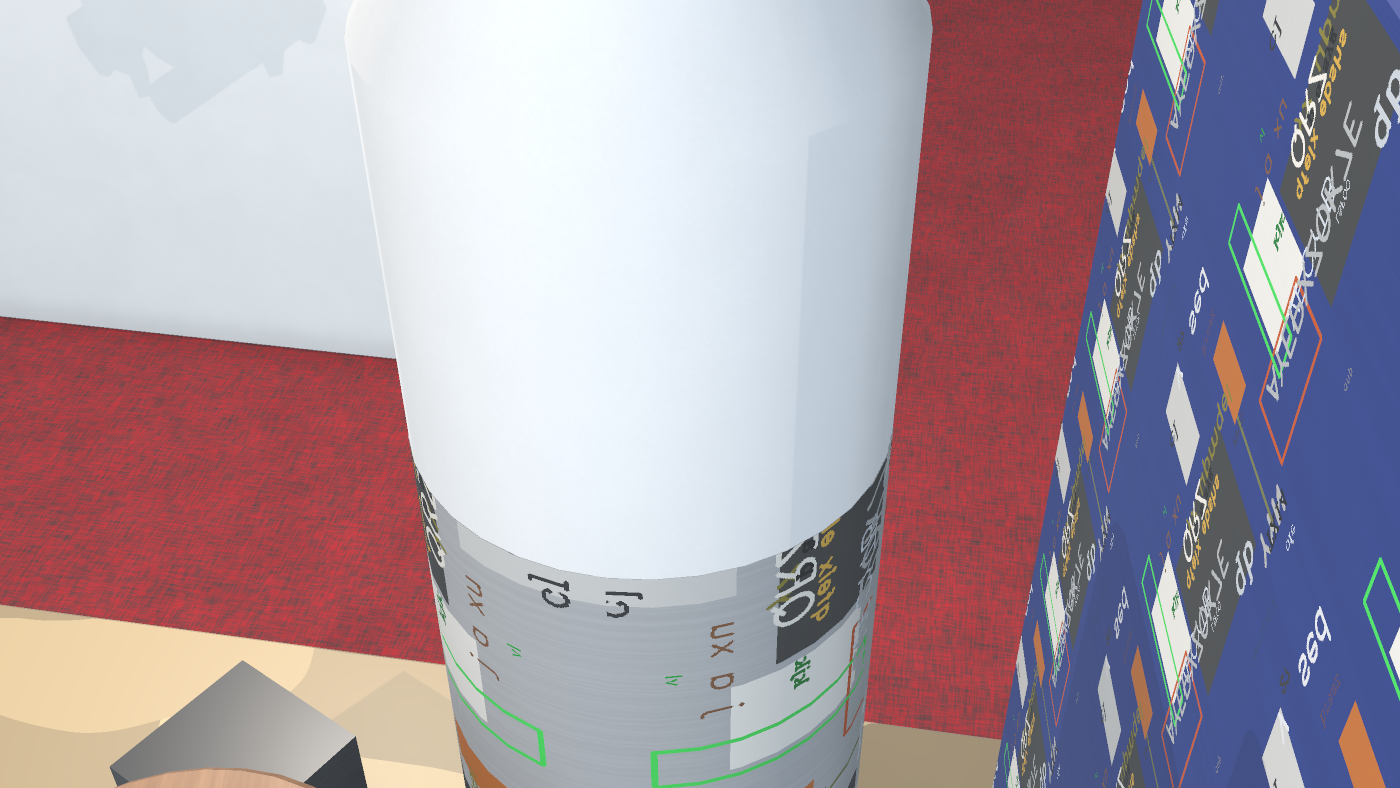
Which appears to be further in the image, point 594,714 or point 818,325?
point 594,714

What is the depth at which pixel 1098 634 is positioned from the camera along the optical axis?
246 mm

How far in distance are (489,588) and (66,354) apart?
1.43 metres

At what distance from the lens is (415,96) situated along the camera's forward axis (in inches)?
8.16

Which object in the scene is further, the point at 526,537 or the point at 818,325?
the point at 526,537

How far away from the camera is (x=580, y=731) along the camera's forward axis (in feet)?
0.90

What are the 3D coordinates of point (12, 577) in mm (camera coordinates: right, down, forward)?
(-586, 156, 1314)

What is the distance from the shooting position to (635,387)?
0.22 metres

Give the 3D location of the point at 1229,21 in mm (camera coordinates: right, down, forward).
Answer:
(64, -45, 185)

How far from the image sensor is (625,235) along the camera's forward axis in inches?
8.12

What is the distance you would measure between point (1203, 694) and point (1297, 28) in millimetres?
79

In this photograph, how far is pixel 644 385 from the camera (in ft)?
0.73

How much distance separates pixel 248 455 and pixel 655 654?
1245 mm

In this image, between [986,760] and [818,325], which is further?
[986,760]

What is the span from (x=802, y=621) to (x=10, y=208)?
143.4 centimetres

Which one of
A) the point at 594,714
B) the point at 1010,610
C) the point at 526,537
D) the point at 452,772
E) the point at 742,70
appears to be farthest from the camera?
the point at 1010,610

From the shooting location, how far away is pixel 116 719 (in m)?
0.42

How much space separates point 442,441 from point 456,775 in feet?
0.61

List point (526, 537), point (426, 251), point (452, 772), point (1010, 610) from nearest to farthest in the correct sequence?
1. point (426, 251)
2. point (526, 537)
3. point (452, 772)
4. point (1010, 610)

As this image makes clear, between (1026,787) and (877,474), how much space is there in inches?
3.28

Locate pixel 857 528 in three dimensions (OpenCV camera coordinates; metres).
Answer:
(0.027, 0.023, 0.267)

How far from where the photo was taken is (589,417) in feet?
0.74

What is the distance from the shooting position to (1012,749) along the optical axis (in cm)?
32.5
